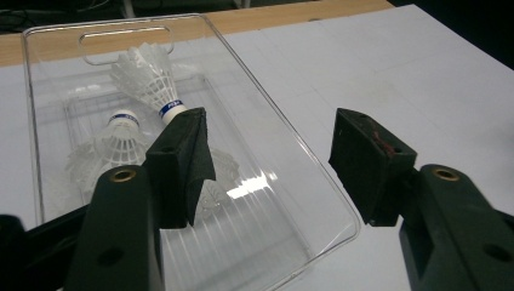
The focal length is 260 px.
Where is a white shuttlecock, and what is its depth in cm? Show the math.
Pixel: (142, 75)
Endpoints: (136, 99), (170, 65)
Span in pixels = √((170 - 136)² + (99 - 65)²) = 48 px
Physical span ≈ 4.9 cm
Depth = focal length · physical span / span in pixels = 260 · 4.9 / 48 = 26.5 cm
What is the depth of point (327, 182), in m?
0.173
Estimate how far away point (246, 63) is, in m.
0.358
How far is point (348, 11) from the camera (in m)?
0.536
